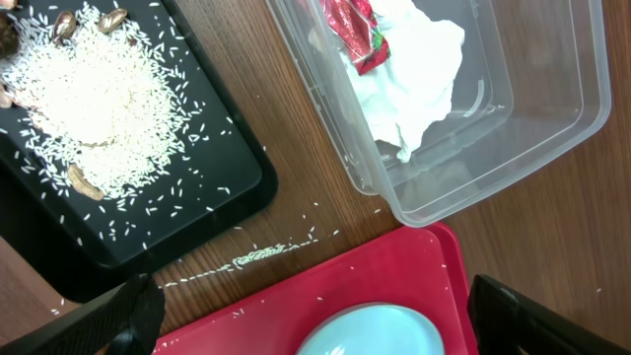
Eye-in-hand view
Along the approach axis, how far is the black tray at (84, 269) ahead of the jaws? Round it. Around 5 inches.
How much lateral travel brings the tool tip in line with the black tray at (84, 269)? Round it. 8 inches to the left.
Does the red tray at (401, 270) lie closer than 5 inches to the tips of the claw? No.
